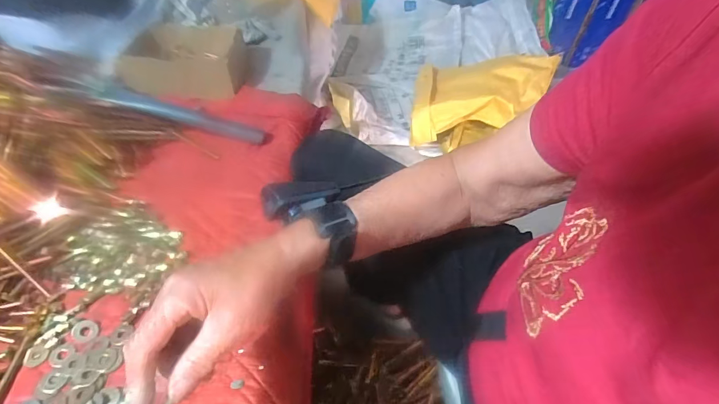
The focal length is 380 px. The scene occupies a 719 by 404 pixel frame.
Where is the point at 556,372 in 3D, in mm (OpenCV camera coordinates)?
(135, 118, 262)

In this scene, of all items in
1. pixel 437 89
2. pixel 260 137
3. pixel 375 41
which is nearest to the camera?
pixel 260 137

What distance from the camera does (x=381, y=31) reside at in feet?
5.374

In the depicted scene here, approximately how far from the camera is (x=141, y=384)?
23.7 centimetres

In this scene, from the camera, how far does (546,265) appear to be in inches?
11.17

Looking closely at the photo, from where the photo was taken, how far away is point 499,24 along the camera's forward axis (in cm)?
152.8

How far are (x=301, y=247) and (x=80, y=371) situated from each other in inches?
9.96

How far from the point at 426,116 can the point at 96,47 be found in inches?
33.43

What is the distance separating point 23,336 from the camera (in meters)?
0.372

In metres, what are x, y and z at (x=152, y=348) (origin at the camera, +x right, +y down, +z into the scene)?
(-0.129, 0.091, 0.237)

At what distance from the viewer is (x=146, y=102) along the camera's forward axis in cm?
54.7

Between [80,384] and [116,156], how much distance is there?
31.2 cm

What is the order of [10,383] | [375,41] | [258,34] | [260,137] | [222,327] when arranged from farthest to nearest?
[375,41] > [258,34] > [260,137] > [10,383] > [222,327]

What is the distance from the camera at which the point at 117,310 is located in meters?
0.398

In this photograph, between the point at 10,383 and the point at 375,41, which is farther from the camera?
the point at 375,41

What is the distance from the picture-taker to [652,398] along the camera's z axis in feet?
0.661

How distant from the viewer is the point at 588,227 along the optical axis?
0.895 feet

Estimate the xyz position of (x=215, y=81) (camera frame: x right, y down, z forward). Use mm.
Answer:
(-247, -208, 655)

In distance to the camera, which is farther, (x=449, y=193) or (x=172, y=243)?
(x=172, y=243)

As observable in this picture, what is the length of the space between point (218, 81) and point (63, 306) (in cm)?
41.5

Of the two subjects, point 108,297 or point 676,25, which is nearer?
point 676,25

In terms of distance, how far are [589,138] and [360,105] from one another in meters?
1.051

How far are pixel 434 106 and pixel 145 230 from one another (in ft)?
3.035
